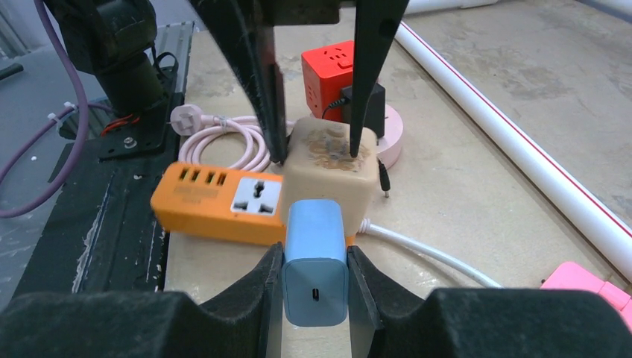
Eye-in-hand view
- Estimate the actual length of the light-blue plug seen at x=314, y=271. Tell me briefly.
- Around 0.057 m long.
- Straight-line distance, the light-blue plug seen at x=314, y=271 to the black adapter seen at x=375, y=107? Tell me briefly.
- Best guess: 0.192 m.
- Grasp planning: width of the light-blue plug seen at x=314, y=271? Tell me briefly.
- Something like 0.024 m.
